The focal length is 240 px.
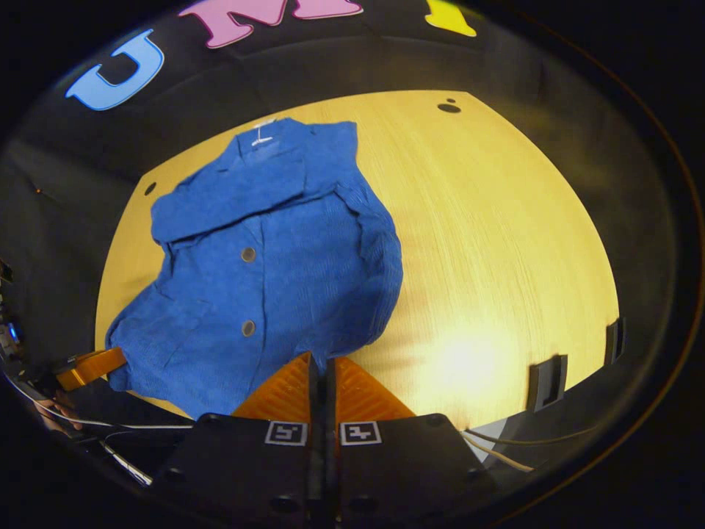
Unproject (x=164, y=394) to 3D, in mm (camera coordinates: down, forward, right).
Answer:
(206, 195, -249)

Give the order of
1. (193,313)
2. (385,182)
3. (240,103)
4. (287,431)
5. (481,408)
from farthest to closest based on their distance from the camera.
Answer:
(240,103) > (385,182) > (193,313) > (481,408) > (287,431)

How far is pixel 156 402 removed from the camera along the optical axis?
0.209 metres

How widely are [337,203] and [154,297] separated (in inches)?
13.32

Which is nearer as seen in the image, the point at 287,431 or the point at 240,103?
the point at 287,431

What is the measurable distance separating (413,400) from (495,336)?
0.119 meters

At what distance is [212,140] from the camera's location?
0.493m

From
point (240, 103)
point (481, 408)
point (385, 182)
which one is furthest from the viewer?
point (240, 103)

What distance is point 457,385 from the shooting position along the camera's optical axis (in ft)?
0.670

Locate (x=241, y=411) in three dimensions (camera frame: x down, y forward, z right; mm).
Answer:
(72, 73, -45)

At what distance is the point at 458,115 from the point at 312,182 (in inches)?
15.52

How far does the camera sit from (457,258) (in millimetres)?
263

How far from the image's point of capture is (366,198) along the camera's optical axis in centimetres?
29.9

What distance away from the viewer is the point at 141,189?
1.609 feet

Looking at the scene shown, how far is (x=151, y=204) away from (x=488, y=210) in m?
0.740

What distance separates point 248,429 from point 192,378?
0.237 metres

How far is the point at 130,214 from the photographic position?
0.451 m

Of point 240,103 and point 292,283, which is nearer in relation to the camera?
point 292,283

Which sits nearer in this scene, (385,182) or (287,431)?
(287,431)

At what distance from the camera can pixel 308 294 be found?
0.843ft

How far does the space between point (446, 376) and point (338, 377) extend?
15.8 centimetres

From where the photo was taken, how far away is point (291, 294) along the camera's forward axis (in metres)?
0.258

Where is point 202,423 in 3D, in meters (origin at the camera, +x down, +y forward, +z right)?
(0.066, 0.052, -0.051)
